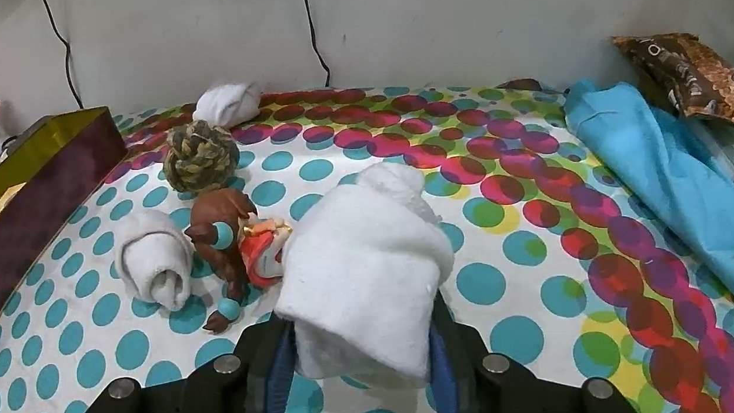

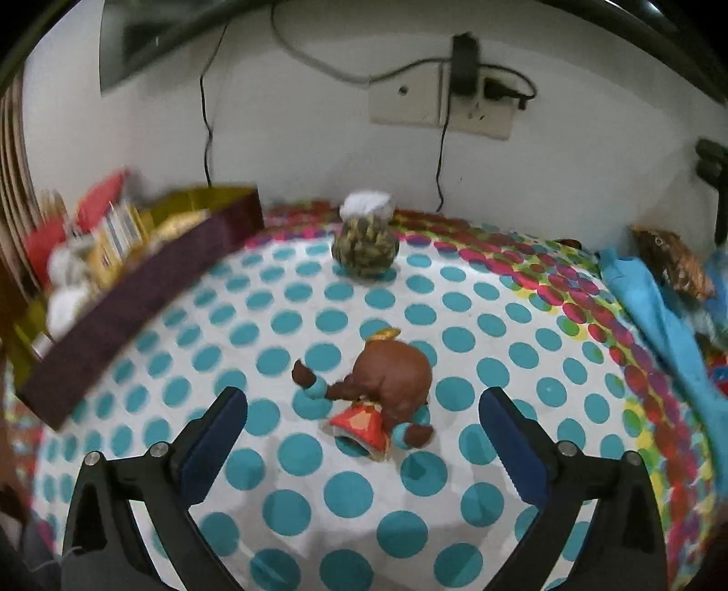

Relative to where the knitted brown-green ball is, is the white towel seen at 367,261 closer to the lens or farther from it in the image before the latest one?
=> Closer.
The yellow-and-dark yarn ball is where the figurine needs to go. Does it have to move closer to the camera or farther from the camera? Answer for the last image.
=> Farther.
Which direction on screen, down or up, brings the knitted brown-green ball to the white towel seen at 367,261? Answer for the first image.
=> Down.
